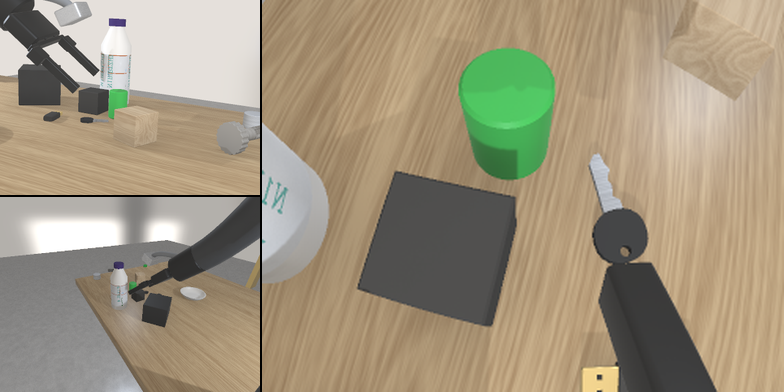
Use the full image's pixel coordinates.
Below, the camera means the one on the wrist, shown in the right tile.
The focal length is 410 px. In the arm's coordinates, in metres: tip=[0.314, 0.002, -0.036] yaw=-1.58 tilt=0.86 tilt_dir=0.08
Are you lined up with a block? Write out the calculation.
Block: at (442, 248)
Where the gripper would land if it went straight down: (415, 292)
Error right in the picture ≈ 0.007 m
Error up in the picture ≈ 0.012 m
Picture right, in the arm's axes = (cos(yaw), sin(yaw)) = (cos(-1.58), sin(-1.58)) = (-0.009, -1.000)
Picture up, in the arm's axes = (-sin(yaw), cos(yaw)) = (1.000, -0.009)
Move = error right × picture right + error up × picture up = 0.007 × (-0.009, -1.000) + 0.012 × (1.000, -0.009) = (0.012, -0.007) m
New position = tip + move = (0.314, 0.002) + (0.012, -0.007) = (0.326, -0.005) m
Length of the move = √(0.012² + (-0.007)²) = 0.014 m
Lined up (within 0.02 m)? 0.014 < 0.02, so yes
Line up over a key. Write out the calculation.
Key: at (614, 220)
Where the gripper would land if it went straight down: (415, 292)
Error right in the picture ≈ 0.062 m
Error up in the picture ≈ 0.026 m
Picture right, in the arm's axes = (cos(yaw), sin(yaw)) = (cos(-1.58), sin(-1.58)) = (-0.009, -1.000)
Picture up, in the arm's axes = (-sin(yaw), cos(yaw)) = (1.000, -0.009)
Move = error right × picture right + error up × picture up = 0.062 × (-0.009, -1.000) + 0.026 × (1.000, -0.009) = (0.025, -0.062) m
New position = tip + move = (0.314, 0.002) + (0.025, -0.062) = (0.339, -0.060) m
Length of the move = √(0.025² + (-0.062)²) = 0.067 m
Lined up to begin with (within 0.02 m)? 0.067 ≥ 0.02, so no
